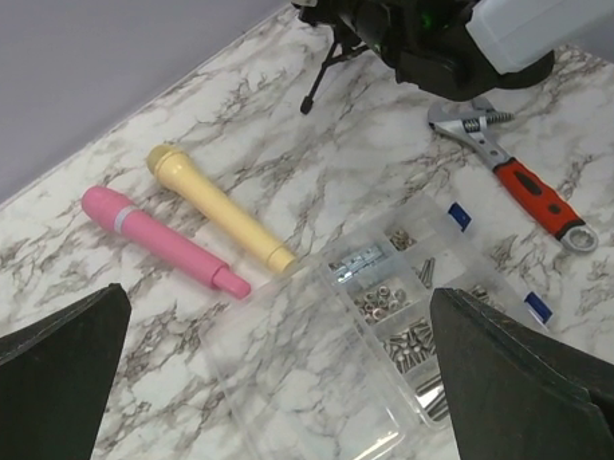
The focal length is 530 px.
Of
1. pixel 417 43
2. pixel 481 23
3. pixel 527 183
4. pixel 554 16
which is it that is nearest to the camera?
pixel 554 16

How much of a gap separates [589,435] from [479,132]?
588mm

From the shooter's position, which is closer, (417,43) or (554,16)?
(554,16)

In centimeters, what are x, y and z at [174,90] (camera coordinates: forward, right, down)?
(75.0, -18.9, -19.9)

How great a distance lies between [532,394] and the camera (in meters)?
0.086

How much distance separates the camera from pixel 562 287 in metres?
0.507

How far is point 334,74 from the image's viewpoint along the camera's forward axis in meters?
0.722

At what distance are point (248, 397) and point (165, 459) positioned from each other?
0.297 ft

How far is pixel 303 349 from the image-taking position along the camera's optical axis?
0.507 meters

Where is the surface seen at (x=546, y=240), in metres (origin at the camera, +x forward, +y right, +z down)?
(0.537, 0.246, 0.011)

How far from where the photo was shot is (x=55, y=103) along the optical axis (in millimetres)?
657

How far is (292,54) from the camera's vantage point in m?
0.758

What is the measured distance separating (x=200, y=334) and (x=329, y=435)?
0.538ft

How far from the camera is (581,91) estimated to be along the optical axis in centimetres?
64.3

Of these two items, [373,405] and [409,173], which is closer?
[373,405]

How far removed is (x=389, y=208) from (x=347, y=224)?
0.050 metres

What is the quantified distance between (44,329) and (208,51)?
0.736m

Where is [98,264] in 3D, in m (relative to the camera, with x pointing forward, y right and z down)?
(0.596, -0.238, 0.040)

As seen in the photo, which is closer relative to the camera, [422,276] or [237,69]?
[422,276]

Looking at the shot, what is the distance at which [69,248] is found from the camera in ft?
2.017

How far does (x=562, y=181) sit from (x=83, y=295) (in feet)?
1.776

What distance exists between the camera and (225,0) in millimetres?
755

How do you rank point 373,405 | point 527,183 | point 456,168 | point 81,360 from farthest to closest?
point 456,168, point 527,183, point 373,405, point 81,360
